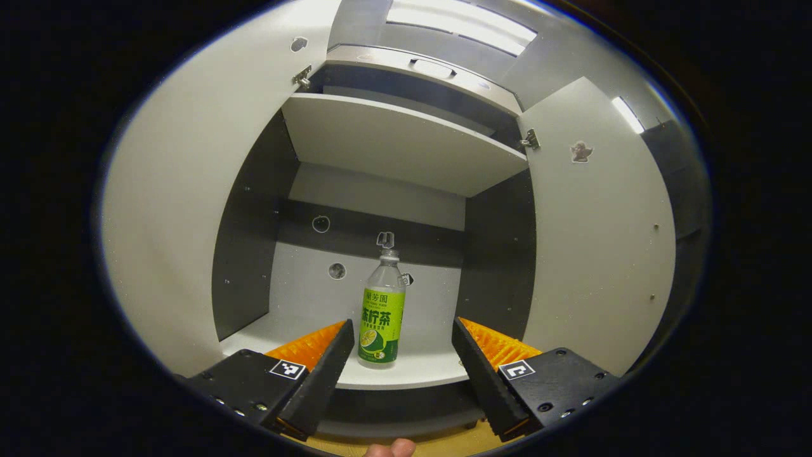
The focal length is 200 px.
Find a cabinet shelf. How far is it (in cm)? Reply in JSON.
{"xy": [418, 374], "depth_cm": 23.6}
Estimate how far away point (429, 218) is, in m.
0.525
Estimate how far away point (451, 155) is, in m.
0.376
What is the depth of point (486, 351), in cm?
9.1
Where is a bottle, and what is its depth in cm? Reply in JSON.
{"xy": [380, 317], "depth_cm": 25.2}
